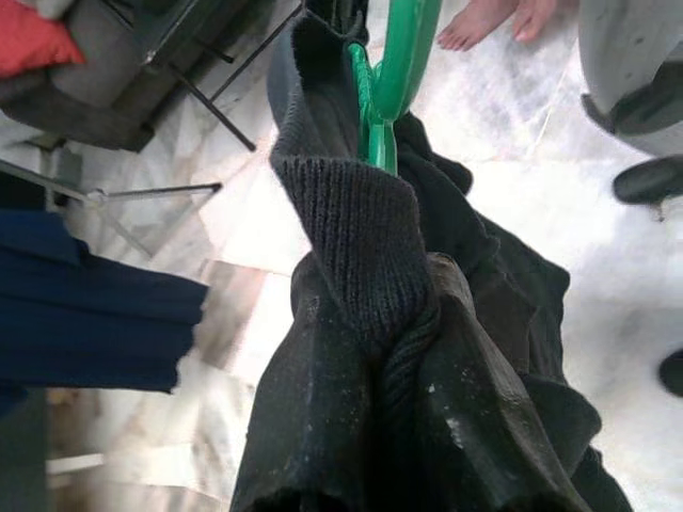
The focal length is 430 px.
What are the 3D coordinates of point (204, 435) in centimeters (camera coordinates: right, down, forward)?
(-36.3, 46.8, 113.0)

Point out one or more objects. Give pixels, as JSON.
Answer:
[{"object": "green hanger", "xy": [390, 63]}]

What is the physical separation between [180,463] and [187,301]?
0.45 metres

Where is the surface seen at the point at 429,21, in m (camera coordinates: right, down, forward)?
(0.017, -0.045, 0.082)

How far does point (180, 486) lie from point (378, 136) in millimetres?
1289

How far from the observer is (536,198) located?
2.536 feet

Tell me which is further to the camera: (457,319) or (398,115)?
(398,115)

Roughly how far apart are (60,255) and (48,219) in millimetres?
76

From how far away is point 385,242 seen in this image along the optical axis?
0.206ft

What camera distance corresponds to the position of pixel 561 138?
77.0cm

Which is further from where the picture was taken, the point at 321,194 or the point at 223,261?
the point at 223,261

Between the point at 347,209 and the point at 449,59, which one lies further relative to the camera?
the point at 449,59

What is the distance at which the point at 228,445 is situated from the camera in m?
1.07

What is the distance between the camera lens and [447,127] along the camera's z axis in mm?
913

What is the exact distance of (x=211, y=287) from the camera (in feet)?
4.04

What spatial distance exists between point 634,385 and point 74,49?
1593 mm

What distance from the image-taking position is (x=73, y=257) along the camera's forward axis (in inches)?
34.38

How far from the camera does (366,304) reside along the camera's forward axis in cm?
6.2
